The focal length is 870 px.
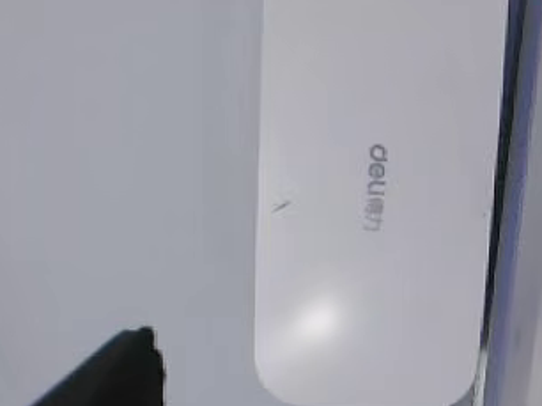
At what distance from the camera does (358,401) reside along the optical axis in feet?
0.788

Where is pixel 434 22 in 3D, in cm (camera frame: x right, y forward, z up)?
(4.0, 20.9, 4.4)

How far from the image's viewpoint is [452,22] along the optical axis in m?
0.208

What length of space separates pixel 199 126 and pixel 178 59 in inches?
0.78

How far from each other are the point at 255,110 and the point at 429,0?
0.065 meters

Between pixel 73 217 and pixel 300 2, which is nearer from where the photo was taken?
pixel 300 2

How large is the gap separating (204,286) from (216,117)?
0.167 feet

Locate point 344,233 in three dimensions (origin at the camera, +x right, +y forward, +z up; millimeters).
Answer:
(19, 223, -8)

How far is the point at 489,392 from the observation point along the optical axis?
10.31 inches

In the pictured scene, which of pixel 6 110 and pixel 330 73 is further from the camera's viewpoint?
pixel 6 110

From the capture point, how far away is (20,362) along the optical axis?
0.278m

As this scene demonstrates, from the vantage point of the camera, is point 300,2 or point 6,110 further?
point 6,110

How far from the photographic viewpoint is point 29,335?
27.6 centimetres

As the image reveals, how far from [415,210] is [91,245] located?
0.335 ft

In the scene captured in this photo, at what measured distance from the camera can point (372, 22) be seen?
8.29 inches

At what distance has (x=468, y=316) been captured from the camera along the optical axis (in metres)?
0.226

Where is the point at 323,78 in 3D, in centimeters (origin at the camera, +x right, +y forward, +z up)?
(1.3, 21.4, 3.1)

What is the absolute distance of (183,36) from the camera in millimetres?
250

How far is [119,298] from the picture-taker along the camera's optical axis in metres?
0.270
